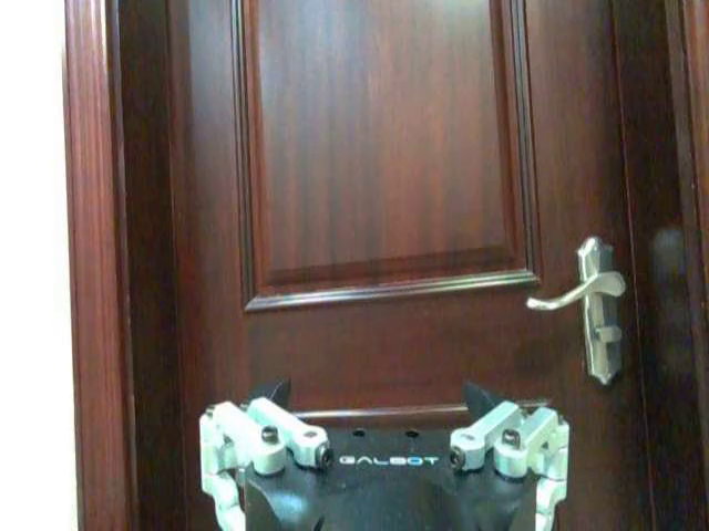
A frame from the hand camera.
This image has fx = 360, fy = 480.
Operator: Estimate the true distance between the surface at 507,153 and the surface at 581,365. I need it in millimetres.
Robot: 245
Operator: In this picture, how far from the camera is the surface at 602,352? I need it in millimetres.
Robot: 487
Operator: Find the distance between the surface at 401,415 and the surface at 599,127. I need it in millimetres.
Robot: 411
